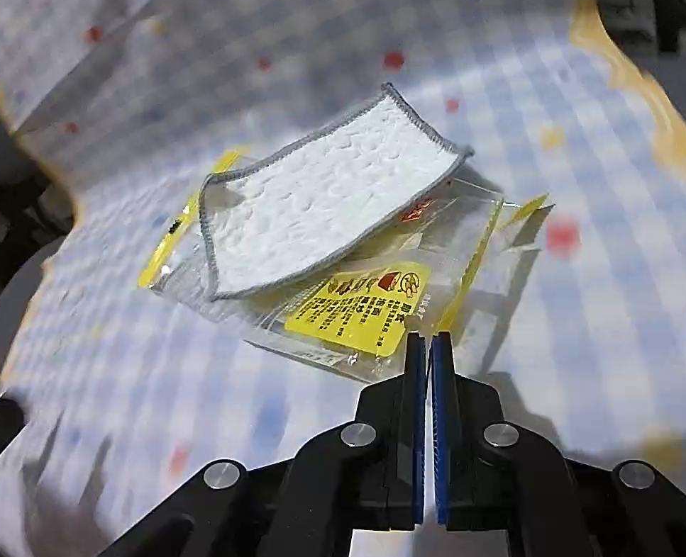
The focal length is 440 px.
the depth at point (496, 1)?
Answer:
0.247 metres
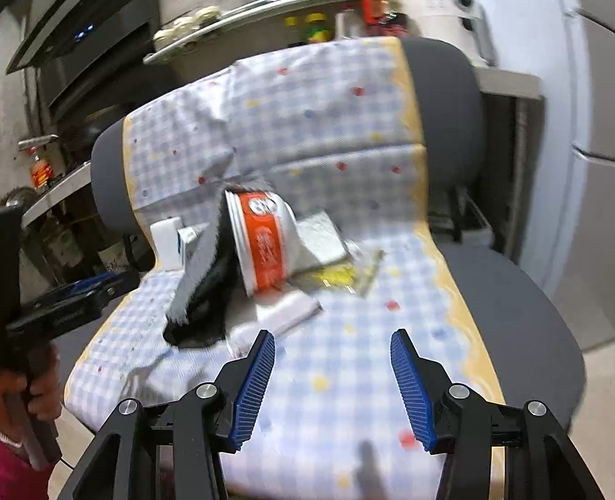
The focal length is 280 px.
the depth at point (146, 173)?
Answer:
0.508 metres
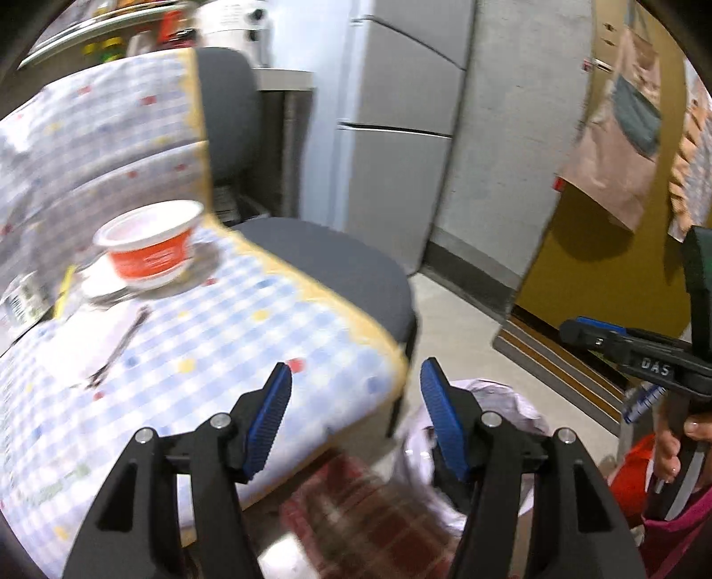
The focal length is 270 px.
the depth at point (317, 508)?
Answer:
0.214 metres
